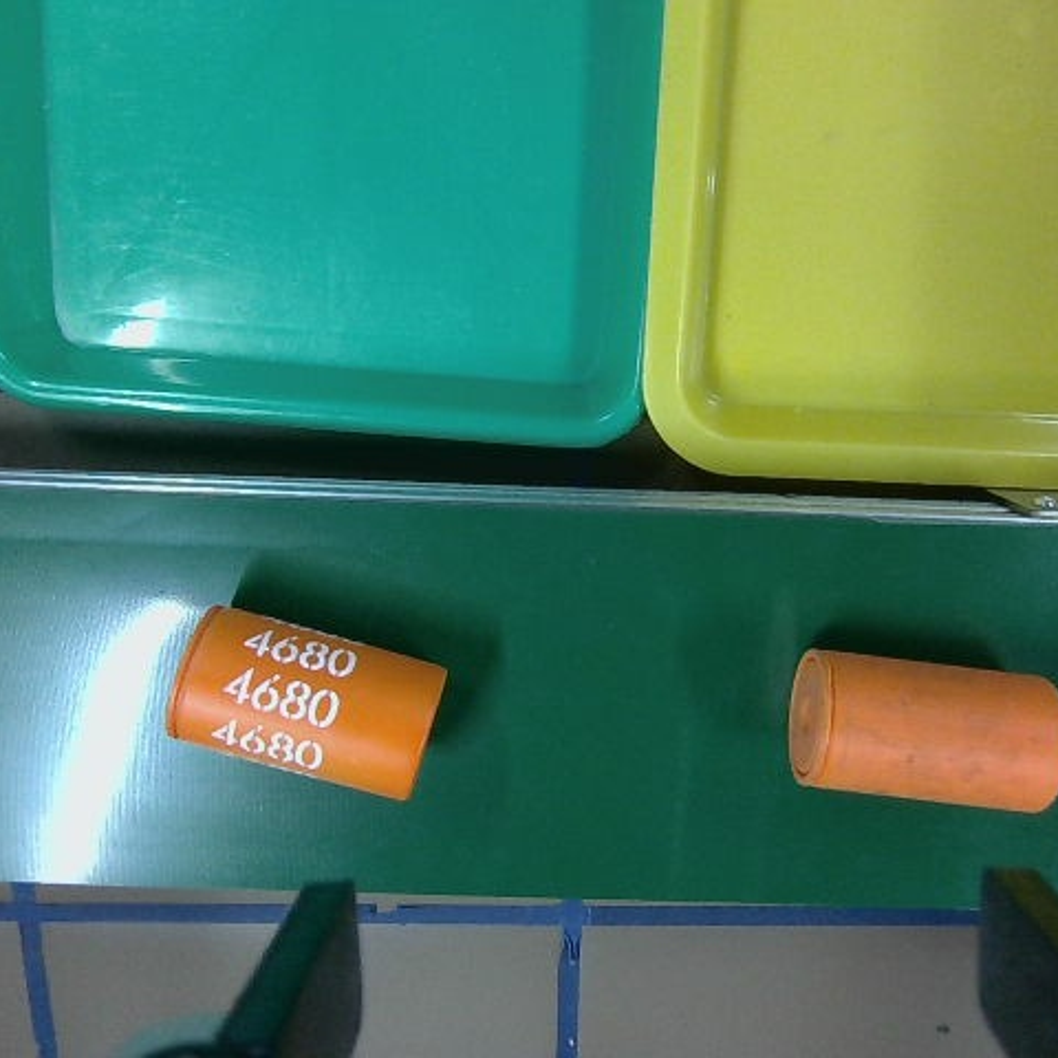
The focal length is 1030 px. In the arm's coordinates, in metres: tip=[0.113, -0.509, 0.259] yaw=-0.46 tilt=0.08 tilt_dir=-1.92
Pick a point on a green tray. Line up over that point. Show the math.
Green tray: at (333, 214)
Going straight down, the gripper lands at: (617, 593)
Error right in the image ~ -0.101 m
Error up in the image ~ 0.133 m
Image right, in the arm's axes = (cos(yaw), sin(yaw)) = (cos(-0.46), sin(-0.46)) = (0.896, -0.444)
Image up, in the arm's axes = (-sin(yaw), cos(yaw)) = (0.444, 0.896)
Move = error right * image right + error up * image up = -0.101 * (0.896, -0.444) + 0.133 * (0.444, 0.896) = (-0.031, 0.164) m
Target = tip + move = (0.113, -0.509) + (-0.031, 0.164) = (0.082, -0.345) m
Distance to move = sqrt((-0.031)**2 + 0.164**2) = 0.167 m
Lined up before the move (within 0.02 m)? 0.167 >= 0.02, so no
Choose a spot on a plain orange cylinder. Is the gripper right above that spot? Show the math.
Plain orange cylinder: at (878, 726)
Going straight down, the gripper lands at: (617, 593)
Error right in the image ~ 0.083 m
Error up in the image ~ -0.040 m
Image right, in the arm's axes = (cos(yaw), sin(yaw)) = (cos(-0.46), sin(-0.46)) = (0.896, -0.444)
Image up, in the arm's axes = (-sin(yaw), cos(yaw)) = (0.444, 0.896)
Move = error right * image right + error up * image up = 0.083 * (0.896, -0.444) + (-0.040) * (0.444, 0.896) = (0.057, -0.073) m
Target = tip + move = (0.113, -0.509) + (0.057, -0.073) = (0.170, -0.582) m
Distance to move = sqrt(0.057**2 + (-0.073)**2) = 0.093 m
Lined up (within 0.02 m)? 0.093 >= 0.02, so no
